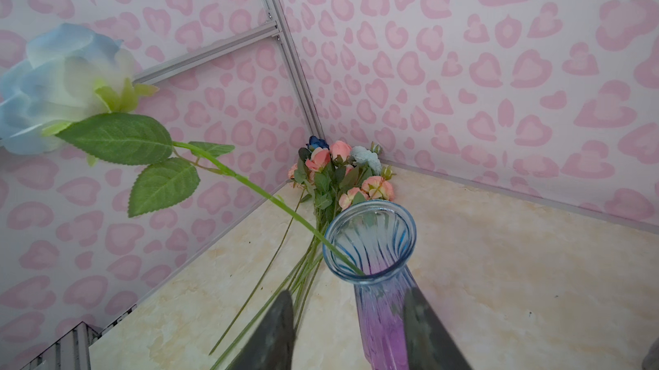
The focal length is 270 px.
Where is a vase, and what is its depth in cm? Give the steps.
Position in the image: (372, 230)
Endpoints: (369, 200), (370, 364)
Size in pixels = √((370 - 369)² + (364 - 200)²) = 164 px
Real size ≈ 20.0 cm
Depth = focal length · real size / size in pixels = 270 · 20.0 / 164 = 32.9 cm
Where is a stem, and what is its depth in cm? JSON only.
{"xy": [250, 300], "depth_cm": 52.9}
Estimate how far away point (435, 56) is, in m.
0.563
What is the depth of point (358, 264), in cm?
31.7
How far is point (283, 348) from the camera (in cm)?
7.9
